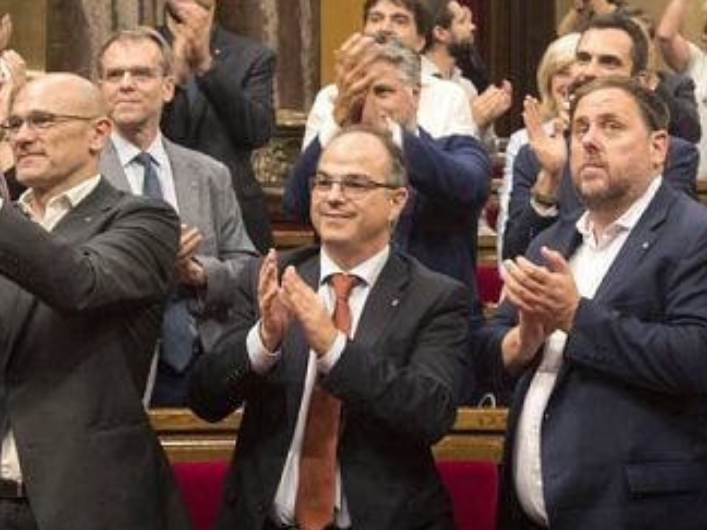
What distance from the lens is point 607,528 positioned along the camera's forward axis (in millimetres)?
3223

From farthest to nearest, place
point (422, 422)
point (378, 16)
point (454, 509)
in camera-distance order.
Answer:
point (378, 16), point (454, 509), point (422, 422)

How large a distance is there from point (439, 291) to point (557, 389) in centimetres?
25

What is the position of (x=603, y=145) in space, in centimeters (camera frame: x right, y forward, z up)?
(37, 337, 18)

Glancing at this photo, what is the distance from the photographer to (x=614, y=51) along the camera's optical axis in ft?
15.0

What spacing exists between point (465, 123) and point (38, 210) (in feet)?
5.11

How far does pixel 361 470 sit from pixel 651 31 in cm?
470

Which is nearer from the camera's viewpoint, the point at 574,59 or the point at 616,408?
the point at 616,408

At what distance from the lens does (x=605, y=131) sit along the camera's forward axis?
3.38 meters

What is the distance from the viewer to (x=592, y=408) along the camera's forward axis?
10.7ft

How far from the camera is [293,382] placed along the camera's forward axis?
3386 millimetres

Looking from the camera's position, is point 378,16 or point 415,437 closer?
point 415,437

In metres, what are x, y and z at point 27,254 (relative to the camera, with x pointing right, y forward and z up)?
(-0.45, 3.20, 0.01)

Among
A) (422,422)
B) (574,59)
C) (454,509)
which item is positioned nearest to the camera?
(422,422)

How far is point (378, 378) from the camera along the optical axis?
3206 mm

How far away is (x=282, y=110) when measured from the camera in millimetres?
7448

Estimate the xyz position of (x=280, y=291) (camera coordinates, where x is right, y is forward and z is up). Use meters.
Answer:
(-0.10, 3.23, -0.04)

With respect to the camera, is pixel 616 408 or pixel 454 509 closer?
pixel 616 408

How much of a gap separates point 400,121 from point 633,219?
89 cm

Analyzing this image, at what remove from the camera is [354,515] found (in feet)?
10.8

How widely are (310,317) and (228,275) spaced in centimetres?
110

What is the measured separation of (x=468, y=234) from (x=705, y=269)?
4.17 feet

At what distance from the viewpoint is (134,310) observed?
11.2 feet
